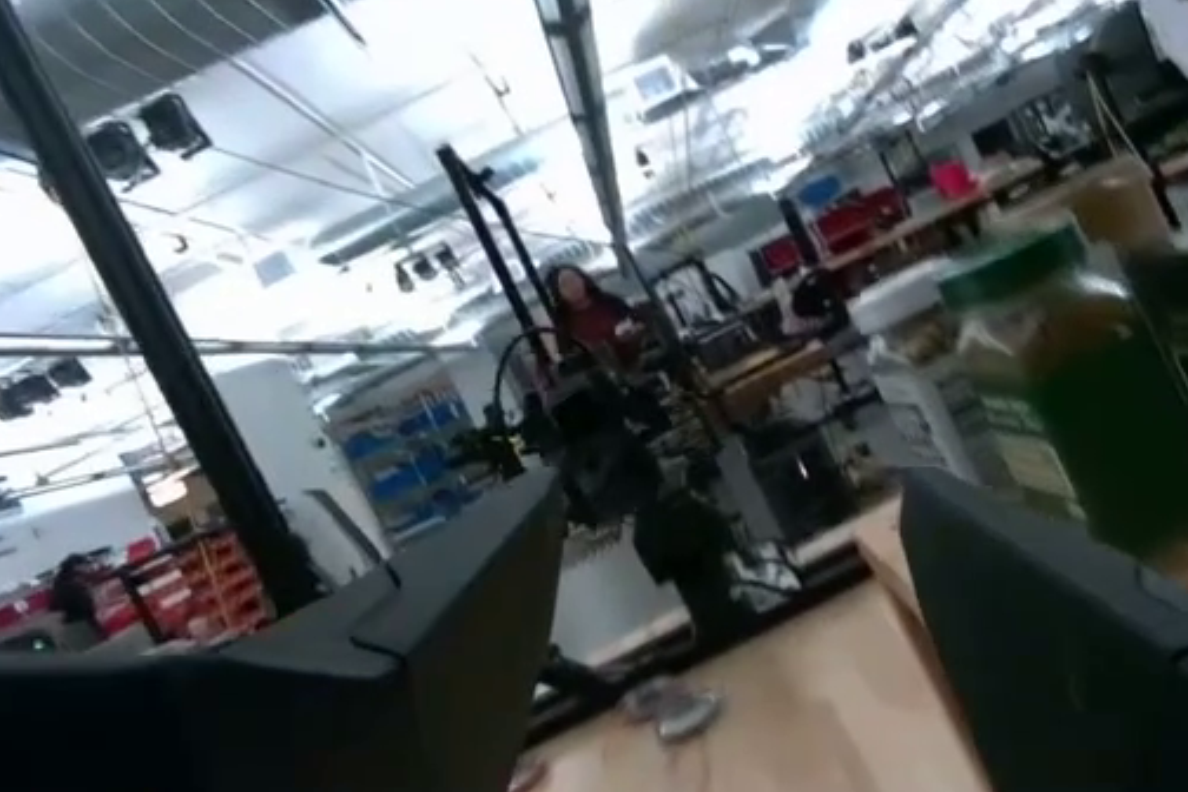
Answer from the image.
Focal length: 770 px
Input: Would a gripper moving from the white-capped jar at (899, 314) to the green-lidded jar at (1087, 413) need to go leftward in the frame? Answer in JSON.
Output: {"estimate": "no"}
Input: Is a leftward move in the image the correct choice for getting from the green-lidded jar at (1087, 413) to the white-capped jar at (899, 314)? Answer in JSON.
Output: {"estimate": "yes"}
